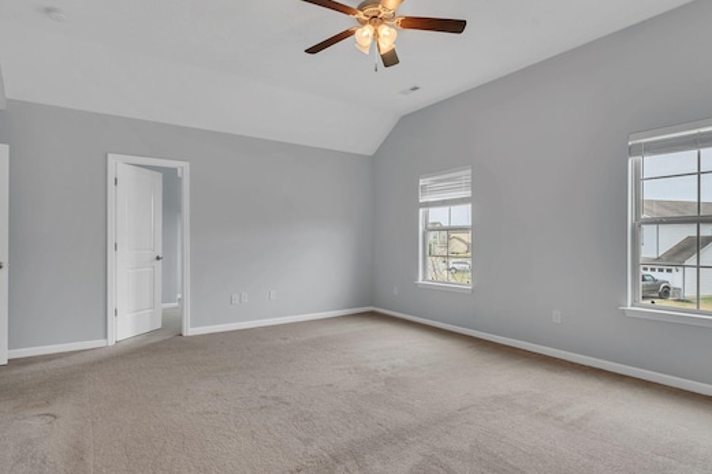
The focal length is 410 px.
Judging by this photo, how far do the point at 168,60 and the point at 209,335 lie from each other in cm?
311

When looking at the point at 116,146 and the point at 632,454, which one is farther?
the point at 116,146

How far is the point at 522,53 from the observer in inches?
157

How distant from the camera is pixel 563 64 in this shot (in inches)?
157

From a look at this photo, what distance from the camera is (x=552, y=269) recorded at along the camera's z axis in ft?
13.5

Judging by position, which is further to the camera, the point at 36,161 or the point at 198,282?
the point at 198,282

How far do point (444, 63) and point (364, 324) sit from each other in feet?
11.1

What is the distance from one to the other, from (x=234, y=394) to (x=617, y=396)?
2.90 meters

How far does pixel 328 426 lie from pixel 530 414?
1.37 m

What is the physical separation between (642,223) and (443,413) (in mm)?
2416

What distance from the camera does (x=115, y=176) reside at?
460cm

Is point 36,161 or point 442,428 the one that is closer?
point 442,428

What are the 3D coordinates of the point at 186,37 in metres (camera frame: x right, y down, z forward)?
(-1.51, -1.79, 3.68)

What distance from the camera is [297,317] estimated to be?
5.86m

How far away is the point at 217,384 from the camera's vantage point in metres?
3.38

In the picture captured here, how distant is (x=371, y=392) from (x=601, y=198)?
2694 mm

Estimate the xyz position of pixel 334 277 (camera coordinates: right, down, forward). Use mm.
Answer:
(-330, 619, 6236)

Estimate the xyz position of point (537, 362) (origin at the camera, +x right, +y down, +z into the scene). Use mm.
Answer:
(1734, 1197, 3912)

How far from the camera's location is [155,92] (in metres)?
4.50

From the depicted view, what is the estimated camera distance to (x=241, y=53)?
403 centimetres

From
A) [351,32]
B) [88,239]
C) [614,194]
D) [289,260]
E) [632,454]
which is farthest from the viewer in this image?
[289,260]

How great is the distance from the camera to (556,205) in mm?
4084

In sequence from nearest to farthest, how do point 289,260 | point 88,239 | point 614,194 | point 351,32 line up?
point 351,32
point 614,194
point 88,239
point 289,260
